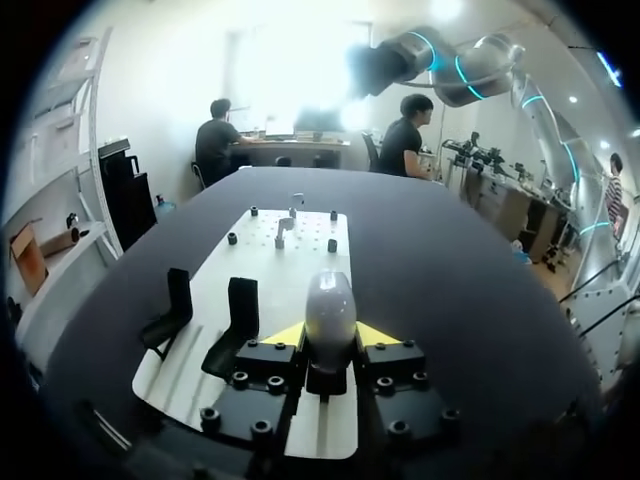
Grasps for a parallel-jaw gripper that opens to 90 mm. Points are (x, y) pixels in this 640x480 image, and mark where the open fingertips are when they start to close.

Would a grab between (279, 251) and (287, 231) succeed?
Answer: Yes

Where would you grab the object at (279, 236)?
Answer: [[268, 243], [300, 238]]

